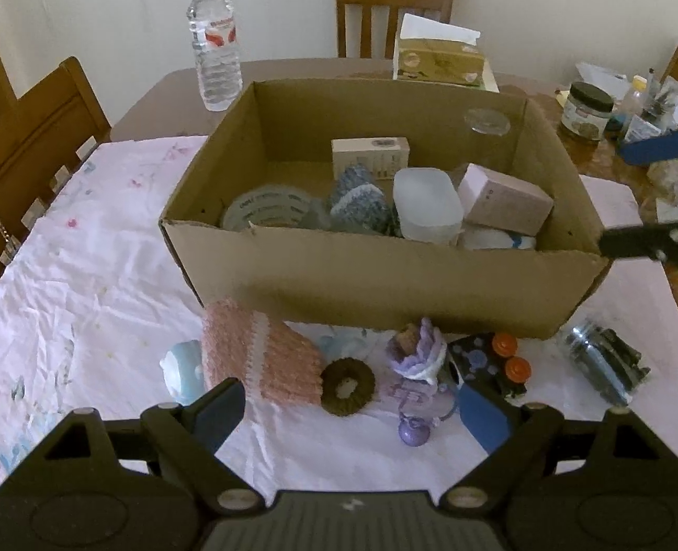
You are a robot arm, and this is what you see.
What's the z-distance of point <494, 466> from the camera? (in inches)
2.6
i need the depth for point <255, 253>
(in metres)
0.234
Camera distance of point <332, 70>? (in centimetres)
61.4
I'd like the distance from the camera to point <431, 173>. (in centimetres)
28.5
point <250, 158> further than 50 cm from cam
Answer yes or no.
No.
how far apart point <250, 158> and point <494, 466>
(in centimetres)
37.0
